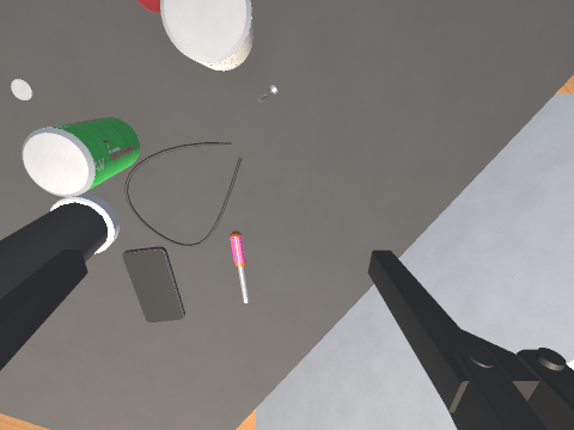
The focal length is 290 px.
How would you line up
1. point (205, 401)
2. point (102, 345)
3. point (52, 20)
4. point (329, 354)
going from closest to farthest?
point (52, 20) → point (102, 345) → point (205, 401) → point (329, 354)

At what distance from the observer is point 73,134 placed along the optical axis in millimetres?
243

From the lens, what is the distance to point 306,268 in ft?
1.522

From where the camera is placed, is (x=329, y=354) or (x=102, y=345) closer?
(x=102, y=345)

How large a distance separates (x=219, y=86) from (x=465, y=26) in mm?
293

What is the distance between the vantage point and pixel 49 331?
0.467 m

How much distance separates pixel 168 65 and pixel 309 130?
19.0 centimetres

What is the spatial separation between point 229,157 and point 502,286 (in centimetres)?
49.5

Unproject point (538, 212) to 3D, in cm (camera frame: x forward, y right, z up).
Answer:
(53.2, 42.1, 0.6)

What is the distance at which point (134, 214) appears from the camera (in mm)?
399

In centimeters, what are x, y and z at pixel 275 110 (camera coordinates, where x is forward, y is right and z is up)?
(36.4, -1.7, 13.3)

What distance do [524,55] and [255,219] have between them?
38.6 cm

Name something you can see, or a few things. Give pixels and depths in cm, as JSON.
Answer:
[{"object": "phone", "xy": [154, 283], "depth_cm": 43.9}, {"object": "can", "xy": [211, 30], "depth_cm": 23.1}, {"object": "screwdriver", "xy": [239, 260], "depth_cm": 42.8}, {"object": "bolt", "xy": [270, 91], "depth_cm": 34.8}, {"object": "coin", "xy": [22, 90], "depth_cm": 32.0}]

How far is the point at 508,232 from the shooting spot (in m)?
0.555

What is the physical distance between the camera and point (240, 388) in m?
0.563

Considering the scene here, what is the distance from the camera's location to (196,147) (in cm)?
37.2

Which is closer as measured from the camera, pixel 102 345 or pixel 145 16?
pixel 145 16

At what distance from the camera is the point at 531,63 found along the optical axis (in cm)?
37.7
